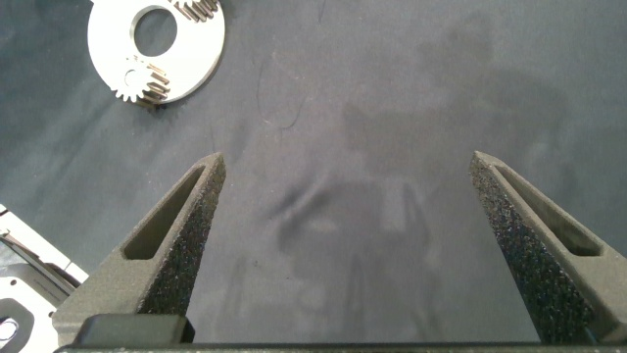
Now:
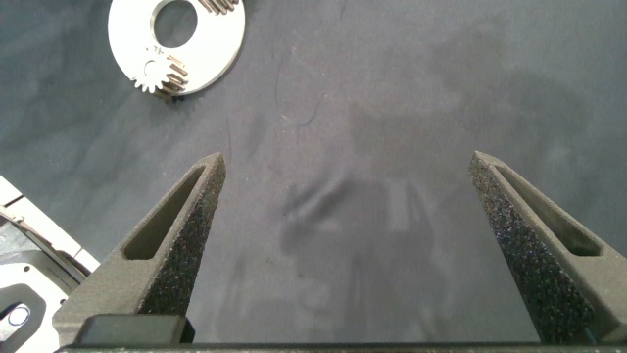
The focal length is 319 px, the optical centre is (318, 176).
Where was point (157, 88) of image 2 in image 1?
[138, 97]
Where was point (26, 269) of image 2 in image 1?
[13, 282]
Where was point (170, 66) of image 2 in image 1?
[151, 75]
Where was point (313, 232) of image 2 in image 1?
[299, 235]
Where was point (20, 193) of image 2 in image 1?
[4, 208]
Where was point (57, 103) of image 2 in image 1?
[38, 115]
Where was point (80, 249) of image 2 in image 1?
[68, 261]
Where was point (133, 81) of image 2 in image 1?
[114, 91]
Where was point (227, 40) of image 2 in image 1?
[208, 47]
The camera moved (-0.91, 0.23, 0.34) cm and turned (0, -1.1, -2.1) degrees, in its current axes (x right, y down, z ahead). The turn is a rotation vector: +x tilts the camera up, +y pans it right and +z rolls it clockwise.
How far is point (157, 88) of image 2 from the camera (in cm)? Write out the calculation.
Match in image 1: (138, 97)
Lens distortion: small
With the camera's turn undone = (138, 97) rotated by (0, 1.1, 2.1) degrees = (149, 91)
Parallax in x = 149 − 157 = -8 px, too small to triangulate
Depth ≈ 29.7 cm
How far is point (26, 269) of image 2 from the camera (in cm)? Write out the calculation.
Match in image 1: (13, 282)
Lens distortion: small
With the camera's turn undone = (13, 282) rotated by (0, 1.1, 2.1) degrees = (21, 269)
Parallax in x = 21 − 26 = -5 px, too small to triangulate
Depth ≈ 35.4 cm
